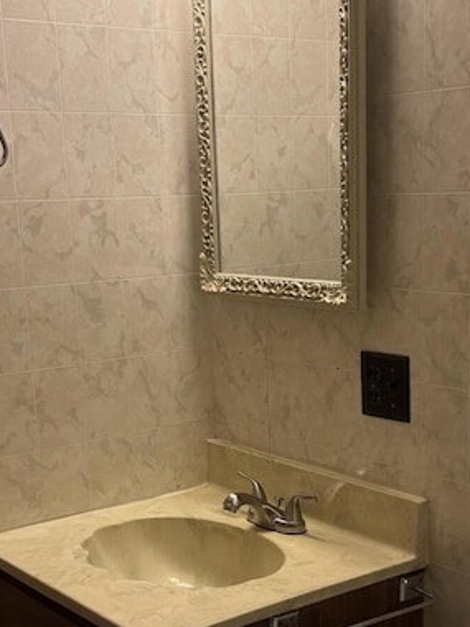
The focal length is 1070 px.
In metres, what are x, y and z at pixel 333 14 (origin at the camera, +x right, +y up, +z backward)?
(0.17, 0.52, -1.93)

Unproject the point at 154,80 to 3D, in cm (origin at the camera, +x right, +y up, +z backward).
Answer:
(-16, 47, -227)

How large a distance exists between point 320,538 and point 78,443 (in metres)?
0.56

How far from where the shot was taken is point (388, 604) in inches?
73.8

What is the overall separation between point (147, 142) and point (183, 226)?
0.19 metres

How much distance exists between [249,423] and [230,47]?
769 millimetres

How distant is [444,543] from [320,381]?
1.36 ft

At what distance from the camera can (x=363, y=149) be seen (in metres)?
1.92

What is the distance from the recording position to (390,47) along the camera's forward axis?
190 centimetres

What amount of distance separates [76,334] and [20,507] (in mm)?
370

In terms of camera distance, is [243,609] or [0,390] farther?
[0,390]

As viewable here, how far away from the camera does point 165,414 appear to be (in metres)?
2.34

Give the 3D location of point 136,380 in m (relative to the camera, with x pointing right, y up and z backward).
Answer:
(-0.21, -0.14, -2.29)

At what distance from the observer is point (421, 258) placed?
1.88 meters

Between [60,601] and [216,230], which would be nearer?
[60,601]

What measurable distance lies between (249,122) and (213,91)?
13 cm

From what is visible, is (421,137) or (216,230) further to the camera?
(216,230)

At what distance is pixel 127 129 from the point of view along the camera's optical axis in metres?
2.24

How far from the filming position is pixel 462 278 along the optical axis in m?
1.81

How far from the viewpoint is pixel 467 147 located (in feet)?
5.85

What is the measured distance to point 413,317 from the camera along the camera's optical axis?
191cm
